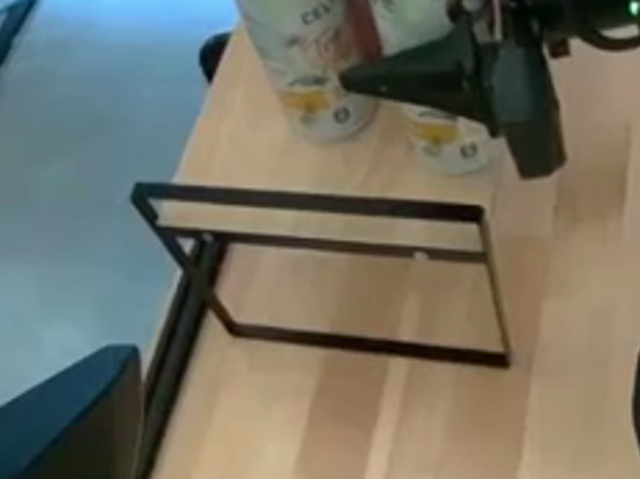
> Can you tell me which is farther away, the spot at pixel (184, 366) or the spot at pixel (126, 131)? Reply in plain English.
Between the spot at pixel (184, 366) and the spot at pixel (126, 131), the one lying at greater depth is the spot at pixel (126, 131).
> The spot at pixel (256, 408) or the spot at pixel (78, 161): which one is farther away from the camera? Reply in plain English.
Of the spot at pixel (256, 408) and the spot at pixel (78, 161), the one with the larger depth is the spot at pixel (78, 161).
> For this image, determine the depth of the spot at pixel (627, 303). Reply in plain English.
The camera sees the spot at pixel (627, 303) at a depth of 0.59 metres.
> What's the camera's distance to the spot at pixel (336, 416)? Reply in plain English.
Along the camera's viewing axis, the spot at pixel (336, 416) is 0.60 metres out.
> How far from the spot at pixel (336, 416) is the spot at pixel (627, 303)? Reply in plain English.
From the spot at pixel (627, 303) to the spot at pixel (336, 416) it is 0.20 metres.
> Does the spot at pixel (394, 466) lie beyond 0.77 metres of the camera? Return a boolean.
False
> Say how far the spot at pixel (184, 366) is from the spot at pixel (394, 466). Reply in plain English.
Taking depth into account, the spot at pixel (184, 366) and the spot at pixel (394, 466) are 0.17 metres apart.
